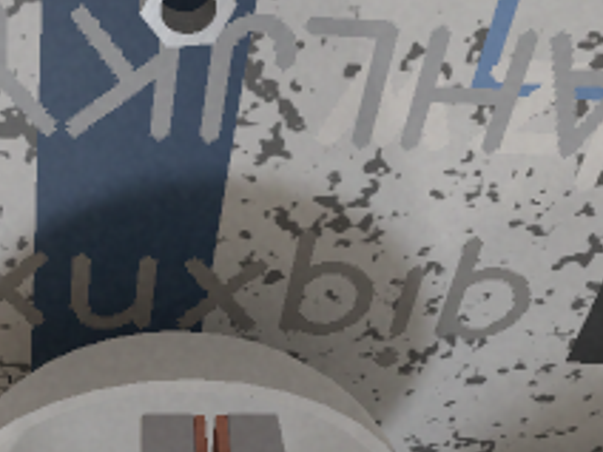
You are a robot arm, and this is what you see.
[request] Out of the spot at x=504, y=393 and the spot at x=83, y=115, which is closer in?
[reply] spot at x=83, y=115
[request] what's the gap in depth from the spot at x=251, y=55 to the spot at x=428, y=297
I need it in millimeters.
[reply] 43
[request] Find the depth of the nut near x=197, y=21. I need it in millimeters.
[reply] 174
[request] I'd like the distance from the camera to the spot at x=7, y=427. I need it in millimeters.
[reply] 189
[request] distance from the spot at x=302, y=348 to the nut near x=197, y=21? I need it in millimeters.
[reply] 83
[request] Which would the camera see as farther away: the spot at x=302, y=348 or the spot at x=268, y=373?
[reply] spot at x=302, y=348
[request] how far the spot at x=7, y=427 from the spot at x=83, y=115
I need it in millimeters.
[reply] 56
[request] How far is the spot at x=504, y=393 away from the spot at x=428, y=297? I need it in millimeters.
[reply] 37
